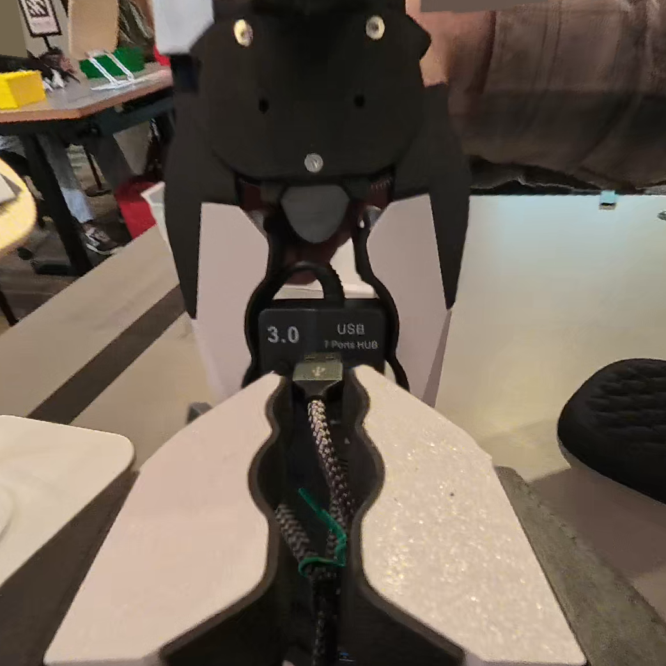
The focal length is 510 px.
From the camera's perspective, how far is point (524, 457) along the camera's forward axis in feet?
1.112

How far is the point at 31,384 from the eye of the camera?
18.34 inches

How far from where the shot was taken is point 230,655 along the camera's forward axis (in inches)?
2.43

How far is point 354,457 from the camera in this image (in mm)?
98

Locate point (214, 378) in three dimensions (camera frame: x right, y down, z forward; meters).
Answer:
(-0.045, 0.020, 0.194)

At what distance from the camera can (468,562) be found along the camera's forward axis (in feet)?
0.233

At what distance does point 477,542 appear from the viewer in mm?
75

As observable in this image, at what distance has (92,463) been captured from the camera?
1.184ft

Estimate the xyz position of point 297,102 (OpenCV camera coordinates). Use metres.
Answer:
(-0.012, -0.070, 0.180)

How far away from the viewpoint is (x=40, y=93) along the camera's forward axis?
239.0 centimetres

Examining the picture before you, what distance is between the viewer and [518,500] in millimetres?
83
